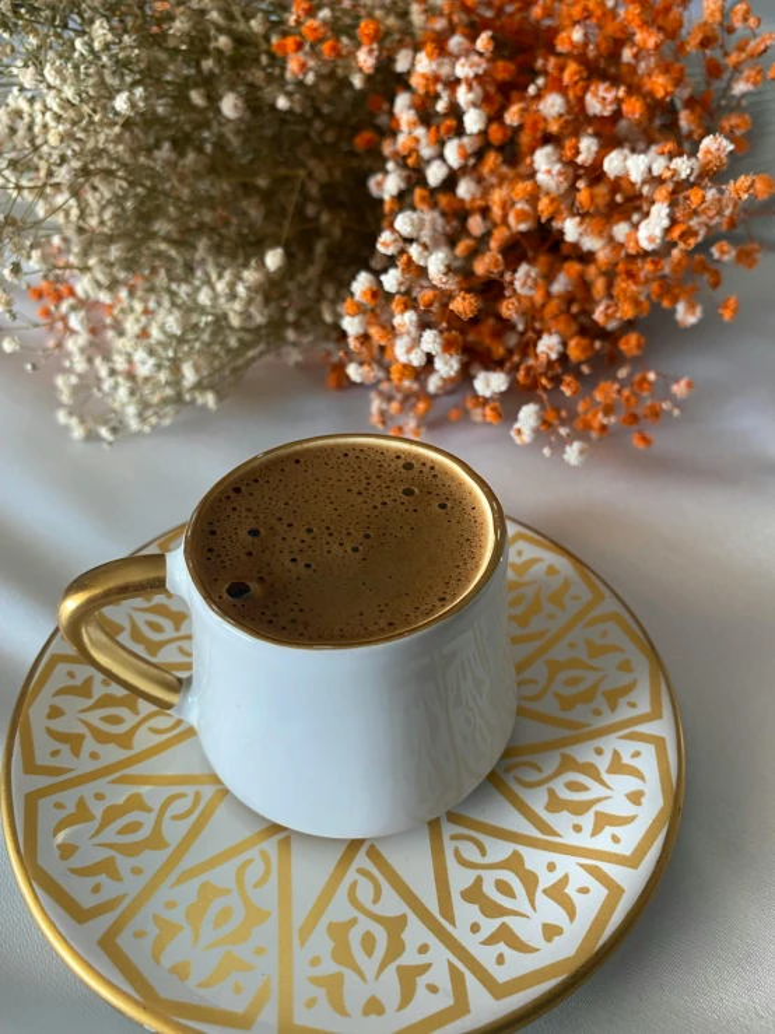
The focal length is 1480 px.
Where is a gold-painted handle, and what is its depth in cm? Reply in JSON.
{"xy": [102, 641], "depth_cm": 27.4}
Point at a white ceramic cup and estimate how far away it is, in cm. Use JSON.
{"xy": [328, 696], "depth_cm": 24.5}
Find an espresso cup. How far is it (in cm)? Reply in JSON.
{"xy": [332, 670], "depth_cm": 24.2}
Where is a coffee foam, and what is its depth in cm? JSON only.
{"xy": [340, 542], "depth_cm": 26.8}
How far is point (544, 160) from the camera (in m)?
0.32
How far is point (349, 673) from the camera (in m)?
0.24
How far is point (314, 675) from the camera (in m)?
0.24
